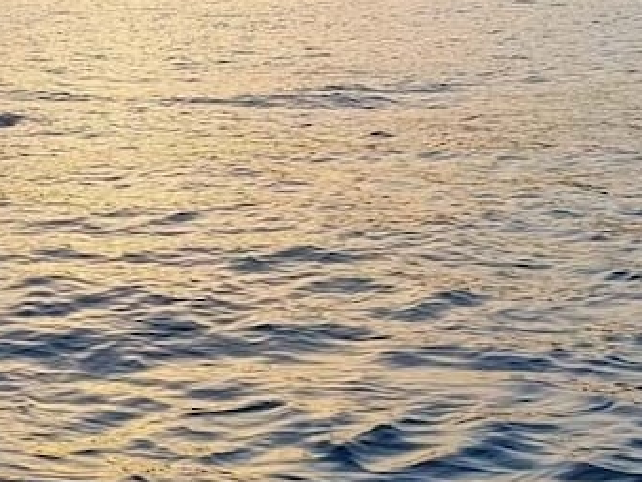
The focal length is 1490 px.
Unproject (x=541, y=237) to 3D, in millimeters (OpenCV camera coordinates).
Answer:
(2179, -38, 15275)

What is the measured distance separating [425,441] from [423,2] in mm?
60984

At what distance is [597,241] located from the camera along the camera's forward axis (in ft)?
49.3

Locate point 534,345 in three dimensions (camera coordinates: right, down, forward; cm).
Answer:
(152, 76, 1104)

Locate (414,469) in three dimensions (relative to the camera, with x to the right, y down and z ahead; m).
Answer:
(0.51, 1.27, 8.39)

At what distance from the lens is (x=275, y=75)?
118 ft

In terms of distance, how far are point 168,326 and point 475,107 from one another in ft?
55.6

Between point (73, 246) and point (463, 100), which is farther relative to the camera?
point (463, 100)

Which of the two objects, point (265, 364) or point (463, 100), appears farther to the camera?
point (463, 100)

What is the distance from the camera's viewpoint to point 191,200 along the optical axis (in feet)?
59.3

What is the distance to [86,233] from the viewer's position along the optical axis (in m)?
16.0

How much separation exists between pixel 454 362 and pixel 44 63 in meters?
33.0

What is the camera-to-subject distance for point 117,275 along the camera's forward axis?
13784mm

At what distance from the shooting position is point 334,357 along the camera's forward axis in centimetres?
1073

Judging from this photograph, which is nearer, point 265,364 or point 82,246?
point 265,364

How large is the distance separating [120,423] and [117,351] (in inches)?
69.8

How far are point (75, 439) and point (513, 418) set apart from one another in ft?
8.78

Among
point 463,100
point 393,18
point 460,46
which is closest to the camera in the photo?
point 463,100

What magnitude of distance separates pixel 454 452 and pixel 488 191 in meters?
9.81

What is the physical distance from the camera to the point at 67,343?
36.7 feet

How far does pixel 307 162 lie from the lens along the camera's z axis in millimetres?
21152

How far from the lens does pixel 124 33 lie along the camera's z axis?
55.1m

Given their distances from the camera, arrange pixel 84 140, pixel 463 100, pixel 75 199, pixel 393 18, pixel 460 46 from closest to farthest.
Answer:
pixel 75 199
pixel 84 140
pixel 463 100
pixel 460 46
pixel 393 18
